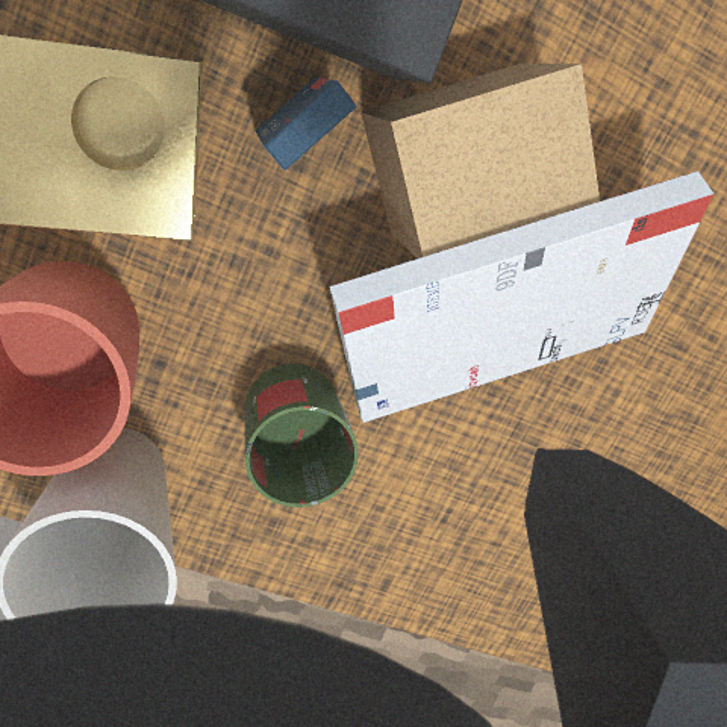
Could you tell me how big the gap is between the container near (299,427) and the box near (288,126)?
4 inches
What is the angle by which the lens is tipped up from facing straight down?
24°
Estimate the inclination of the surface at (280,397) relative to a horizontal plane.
89°
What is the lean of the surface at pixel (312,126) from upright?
90°
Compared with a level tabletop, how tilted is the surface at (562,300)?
39°
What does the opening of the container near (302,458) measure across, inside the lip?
2 inches
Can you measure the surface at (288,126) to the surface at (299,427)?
6 inches
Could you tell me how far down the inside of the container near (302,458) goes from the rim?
2 inches
